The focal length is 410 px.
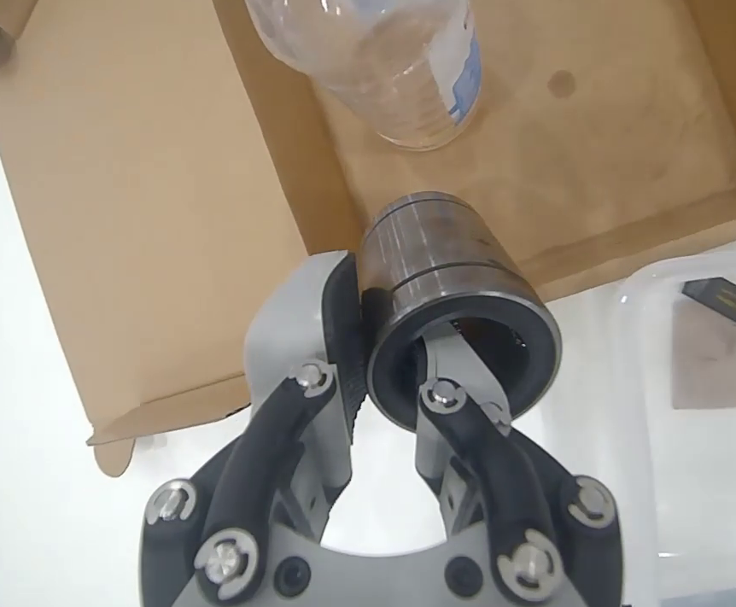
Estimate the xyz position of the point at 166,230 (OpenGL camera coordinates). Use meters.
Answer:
(-0.120, 0.043, -0.242)

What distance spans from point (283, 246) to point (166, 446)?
22.3 cm

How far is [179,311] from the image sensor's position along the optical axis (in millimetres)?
248

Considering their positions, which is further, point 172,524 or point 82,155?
point 82,155

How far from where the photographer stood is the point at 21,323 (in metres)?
0.356

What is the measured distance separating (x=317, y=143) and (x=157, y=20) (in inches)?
4.22

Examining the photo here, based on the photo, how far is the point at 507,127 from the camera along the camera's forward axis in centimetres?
21.8

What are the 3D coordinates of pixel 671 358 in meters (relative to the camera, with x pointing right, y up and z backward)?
(0.164, -0.030, -0.213)

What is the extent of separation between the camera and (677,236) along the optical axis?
6.02 inches

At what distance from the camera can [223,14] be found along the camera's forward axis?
194 mm

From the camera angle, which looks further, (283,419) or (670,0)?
(670,0)

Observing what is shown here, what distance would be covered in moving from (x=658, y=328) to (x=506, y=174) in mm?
117

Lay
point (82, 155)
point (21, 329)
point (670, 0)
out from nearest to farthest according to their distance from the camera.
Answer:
point (670, 0) < point (82, 155) < point (21, 329)

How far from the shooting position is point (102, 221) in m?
0.276

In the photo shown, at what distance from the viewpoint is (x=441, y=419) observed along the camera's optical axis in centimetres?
8.9

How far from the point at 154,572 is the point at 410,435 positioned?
8.32 inches

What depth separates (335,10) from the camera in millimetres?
101
